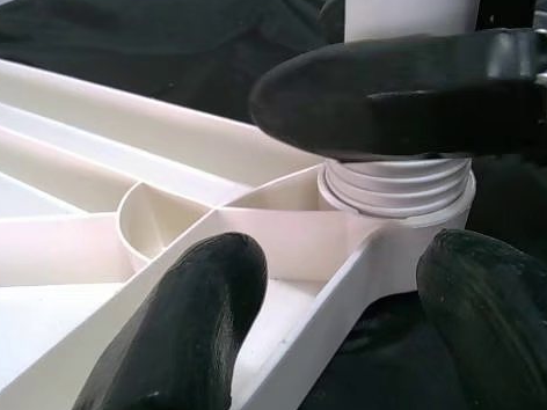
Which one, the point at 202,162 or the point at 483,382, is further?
the point at 202,162

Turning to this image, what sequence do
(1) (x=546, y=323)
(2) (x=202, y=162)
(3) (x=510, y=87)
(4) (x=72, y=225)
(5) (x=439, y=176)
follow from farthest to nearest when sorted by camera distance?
1. (2) (x=202, y=162)
2. (4) (x=72, y=225)
3. (5) (x=439, y=176)
4. (3) (x=510, y=87)
5. (1) (x=546, y=323)

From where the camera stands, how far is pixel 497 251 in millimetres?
77

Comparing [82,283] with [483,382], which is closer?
[483,382]

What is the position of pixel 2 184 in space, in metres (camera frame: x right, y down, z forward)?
(-0.125, -0.009, 0.231)

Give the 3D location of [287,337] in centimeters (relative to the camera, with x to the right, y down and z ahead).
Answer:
(0.4, 3.1, 11.2)

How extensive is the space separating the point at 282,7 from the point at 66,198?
271 mm

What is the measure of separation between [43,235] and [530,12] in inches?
6.80

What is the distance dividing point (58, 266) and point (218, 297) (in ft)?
0.428

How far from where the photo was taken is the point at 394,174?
135 mm

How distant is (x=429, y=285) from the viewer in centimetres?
9.2

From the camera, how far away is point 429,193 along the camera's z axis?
0.455 ft

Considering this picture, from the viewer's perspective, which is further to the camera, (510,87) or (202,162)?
(202,162)

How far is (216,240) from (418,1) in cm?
7.5

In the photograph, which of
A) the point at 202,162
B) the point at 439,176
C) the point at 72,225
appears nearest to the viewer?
the point at 439,176

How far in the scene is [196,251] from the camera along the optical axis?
0.286ft

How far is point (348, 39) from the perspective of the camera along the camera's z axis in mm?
133

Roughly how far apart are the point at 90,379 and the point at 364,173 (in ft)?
0.317

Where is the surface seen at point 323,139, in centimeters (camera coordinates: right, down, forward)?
(1.3, -1.6, 11.9)

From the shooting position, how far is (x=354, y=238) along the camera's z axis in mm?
151

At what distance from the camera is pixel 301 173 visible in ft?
0.547

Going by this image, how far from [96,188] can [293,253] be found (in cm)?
9.3

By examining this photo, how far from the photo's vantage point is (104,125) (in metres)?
0.246
